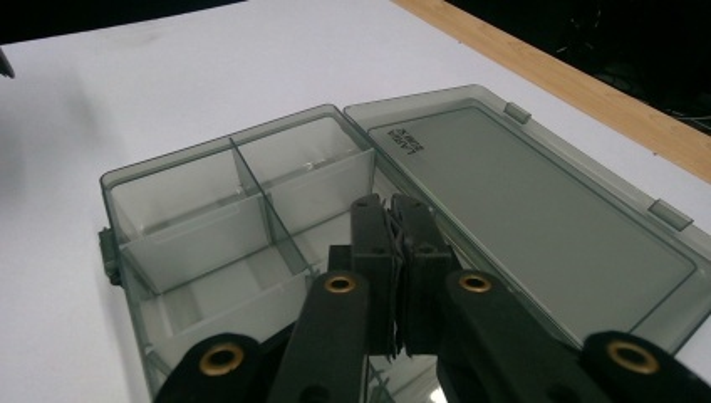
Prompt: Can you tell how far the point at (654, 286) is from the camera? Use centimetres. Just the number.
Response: 19.3

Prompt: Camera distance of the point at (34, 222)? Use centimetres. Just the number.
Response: 20.9

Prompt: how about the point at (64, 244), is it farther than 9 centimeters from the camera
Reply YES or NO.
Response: YES.

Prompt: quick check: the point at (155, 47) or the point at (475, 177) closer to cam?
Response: point at (475, 177)

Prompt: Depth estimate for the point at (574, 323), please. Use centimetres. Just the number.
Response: 17.9

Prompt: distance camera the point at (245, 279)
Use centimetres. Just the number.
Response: 18.9

